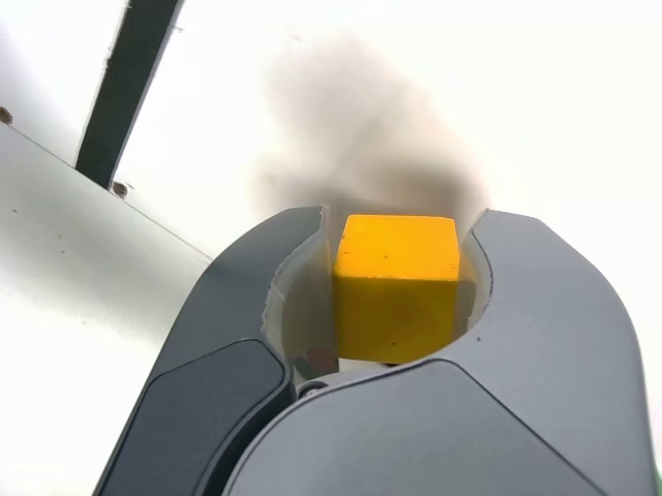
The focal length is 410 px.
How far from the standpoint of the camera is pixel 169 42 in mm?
170

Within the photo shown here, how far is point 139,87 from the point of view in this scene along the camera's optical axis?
7.15 inches

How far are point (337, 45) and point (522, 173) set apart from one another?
0.313ft

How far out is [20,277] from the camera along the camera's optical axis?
0.852ft

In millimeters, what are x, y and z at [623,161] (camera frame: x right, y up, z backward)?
(123, 36, -167)

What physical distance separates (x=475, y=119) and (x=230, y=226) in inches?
5.08

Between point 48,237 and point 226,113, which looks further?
point 48,237

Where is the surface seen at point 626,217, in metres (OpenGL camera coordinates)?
(0.133, 0.014, -0.178)

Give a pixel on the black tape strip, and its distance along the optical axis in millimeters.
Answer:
[129,84], 182 millimeters

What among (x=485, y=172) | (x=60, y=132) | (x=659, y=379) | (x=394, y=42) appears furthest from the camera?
(x=659, y=379)

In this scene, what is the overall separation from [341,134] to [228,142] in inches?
2.12

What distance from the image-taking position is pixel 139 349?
278 millimetres

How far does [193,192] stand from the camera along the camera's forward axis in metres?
0.21

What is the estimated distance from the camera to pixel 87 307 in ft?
0.87

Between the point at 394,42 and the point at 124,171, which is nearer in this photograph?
the point at 394,42

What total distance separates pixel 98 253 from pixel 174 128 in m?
0.10

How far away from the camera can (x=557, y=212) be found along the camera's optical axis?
0.596ft

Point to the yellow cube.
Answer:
(395, 285)

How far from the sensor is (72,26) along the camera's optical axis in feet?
0.56
